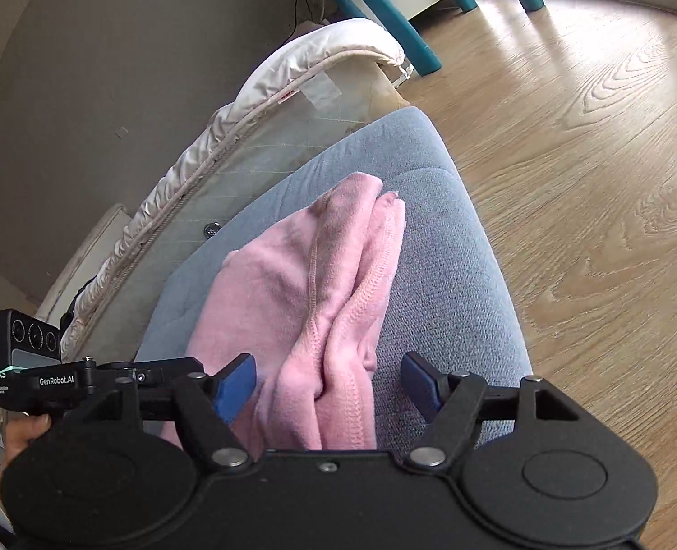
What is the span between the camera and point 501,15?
63.2 centimetres

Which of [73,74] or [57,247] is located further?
[57,247]

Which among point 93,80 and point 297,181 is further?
point 93,80

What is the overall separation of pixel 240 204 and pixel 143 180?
7.160 feet

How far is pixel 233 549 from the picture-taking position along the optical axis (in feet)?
0.11

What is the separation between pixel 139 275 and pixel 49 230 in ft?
9.28

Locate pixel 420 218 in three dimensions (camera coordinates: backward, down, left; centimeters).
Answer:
(-21.8, -3.7, -5.5)

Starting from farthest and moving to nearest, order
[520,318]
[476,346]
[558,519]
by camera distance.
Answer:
[520,318]
[476,346]
[558,519]

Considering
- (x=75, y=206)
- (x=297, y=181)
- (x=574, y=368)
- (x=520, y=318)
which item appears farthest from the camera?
(x=75, y=206)

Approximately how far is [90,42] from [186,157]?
2.14m

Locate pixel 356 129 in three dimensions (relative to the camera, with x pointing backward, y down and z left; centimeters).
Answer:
(-55.5, -25.6, -3.2)

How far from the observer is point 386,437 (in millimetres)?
129

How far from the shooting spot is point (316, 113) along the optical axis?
1.718ft

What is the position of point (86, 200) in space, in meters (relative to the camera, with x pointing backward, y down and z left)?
(-2.230, -0.642, 2.142)

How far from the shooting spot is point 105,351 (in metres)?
0.85

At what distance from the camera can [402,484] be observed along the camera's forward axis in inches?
1.94

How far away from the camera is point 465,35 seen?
67.6 centimetres

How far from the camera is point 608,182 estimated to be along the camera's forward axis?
0.741 ft

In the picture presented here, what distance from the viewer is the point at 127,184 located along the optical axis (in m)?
2.23

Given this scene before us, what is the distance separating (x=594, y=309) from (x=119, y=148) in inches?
109.64

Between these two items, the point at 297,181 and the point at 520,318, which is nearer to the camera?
the point at 520,318

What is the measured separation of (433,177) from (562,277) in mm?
130

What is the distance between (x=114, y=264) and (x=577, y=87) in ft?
3.09
